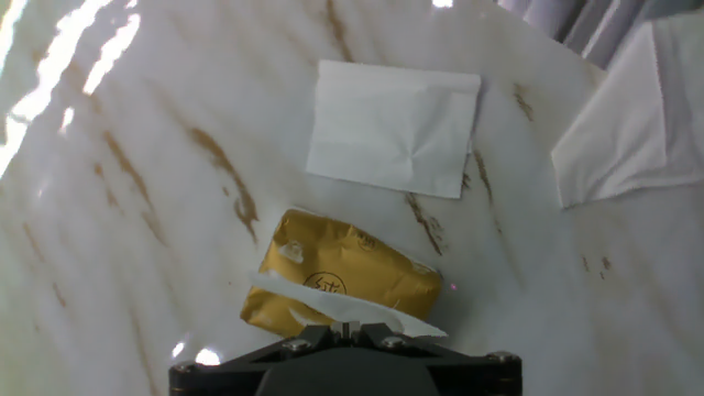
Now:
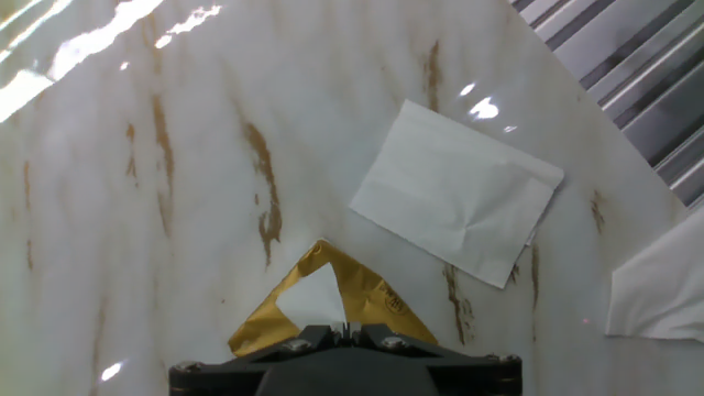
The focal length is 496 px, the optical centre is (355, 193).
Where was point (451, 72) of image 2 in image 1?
[351, 19]
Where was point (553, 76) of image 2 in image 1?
out of view
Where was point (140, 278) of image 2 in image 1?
[154, 288]
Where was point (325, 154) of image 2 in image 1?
[268, 133]
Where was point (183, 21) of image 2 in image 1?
[99, 58]
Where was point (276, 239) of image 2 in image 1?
[255, 218]
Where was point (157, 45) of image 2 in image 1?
[87, 89]
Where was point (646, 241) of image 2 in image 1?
[574, 114]
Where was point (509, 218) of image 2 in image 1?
[446, 135]
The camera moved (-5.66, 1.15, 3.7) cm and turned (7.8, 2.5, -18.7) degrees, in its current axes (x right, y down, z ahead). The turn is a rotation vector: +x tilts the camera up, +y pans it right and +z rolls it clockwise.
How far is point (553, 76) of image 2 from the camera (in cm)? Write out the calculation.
In image 1: out of view, so can't triangulate
Estimated depth: about 38.2 cm
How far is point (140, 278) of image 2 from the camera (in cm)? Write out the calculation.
In image 1: (154, 288)
Lens distortion: small
Without the rotation = (154, 288) rotated by (-7.8, -2.5, 18.7) degrees = (91, 284)
Parallax in x = 91 - 140 = -49 px
Pixels from centre = 91 - 355 = -264 px
Depth = (focal length * move right - pixels from centre * move ahead) / parallax = (496 * (-5.66) - (-264) * 3.7) / (-49) = (-2807.36 - (-976.8)) / (-49) = -1830.56 / (-49) = 37.4 cm
